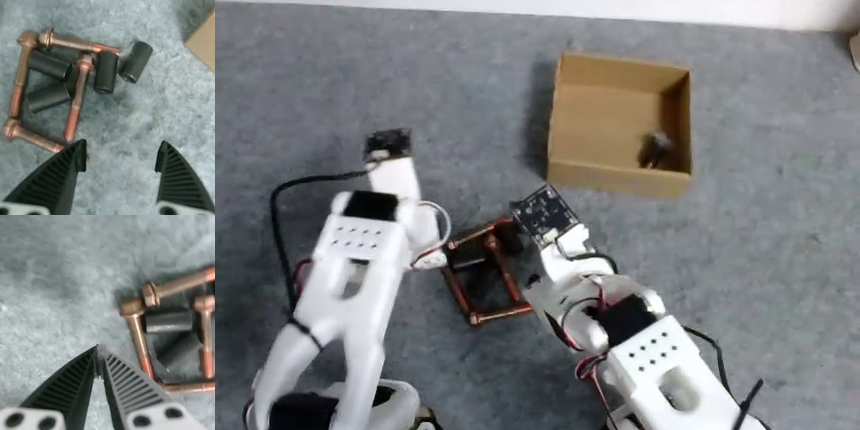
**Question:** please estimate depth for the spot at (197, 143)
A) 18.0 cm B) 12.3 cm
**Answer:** A

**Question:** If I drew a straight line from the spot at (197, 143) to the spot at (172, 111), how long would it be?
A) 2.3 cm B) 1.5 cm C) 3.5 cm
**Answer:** C

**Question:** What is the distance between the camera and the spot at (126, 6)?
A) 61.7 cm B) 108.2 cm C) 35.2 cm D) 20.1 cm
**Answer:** D

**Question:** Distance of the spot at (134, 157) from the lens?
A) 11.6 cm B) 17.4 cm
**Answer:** B

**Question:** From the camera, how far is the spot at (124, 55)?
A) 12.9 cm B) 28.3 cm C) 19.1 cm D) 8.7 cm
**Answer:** C

